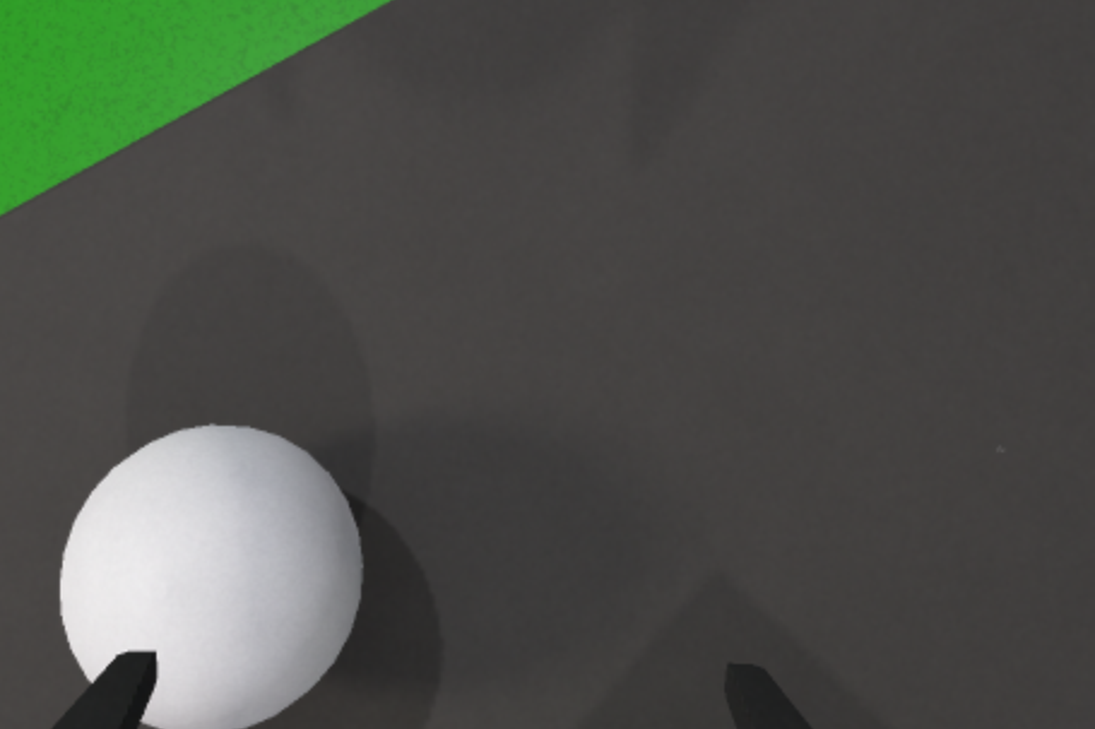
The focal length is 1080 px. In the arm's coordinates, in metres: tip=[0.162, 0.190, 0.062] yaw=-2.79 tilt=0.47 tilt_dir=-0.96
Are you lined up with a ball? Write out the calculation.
Ball: pixel (215, 576)
Spot straight below the gripper: (504, 586)
Error right in the picture: about -0.045 m
Error up in the picture: about 0.006 m
Picture right, in the arm's axes = (cos(yaw), sin(yaw)) = (cos(-2.79), sin(-2.79)) = (-0.939, -0.344)
Picture up, in the arm's axes = (-sin(yaw), cos(yaw)) = (0.344, -0.939)
Move = error right * picture right + error up * picture up = -0.045 * (-0.939, -0.344) + 0.006 * (0.344, -0.939) = (0.044, 0.010) m
New position = tip + move = (0.162, 0.190) + (0.044, 0.010) = (0.206, 0.200) m
Distance to move = sqrt(0.044^2 + 0.010^2) = 0.045 m
Lined up (within 0.02 m)? 0.045 >= 0.02, so no
